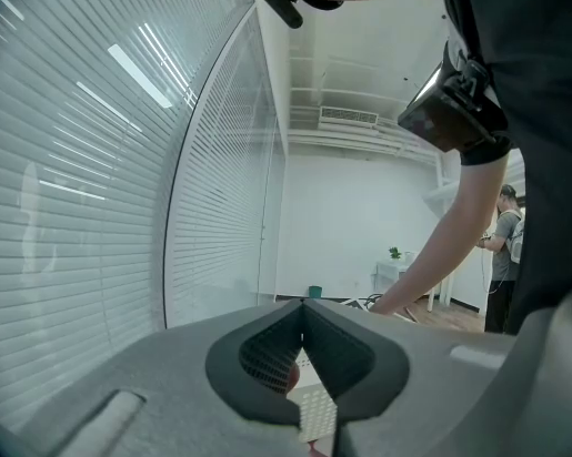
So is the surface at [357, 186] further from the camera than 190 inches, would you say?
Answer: no
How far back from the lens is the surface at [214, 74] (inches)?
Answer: 20.6 inches
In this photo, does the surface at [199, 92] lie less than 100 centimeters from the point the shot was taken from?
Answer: yes
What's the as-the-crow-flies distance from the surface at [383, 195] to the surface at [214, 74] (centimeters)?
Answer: 301.0 centimeters
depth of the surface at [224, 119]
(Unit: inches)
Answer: 27.6 inches
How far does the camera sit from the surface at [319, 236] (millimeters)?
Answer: 2749 millimeters
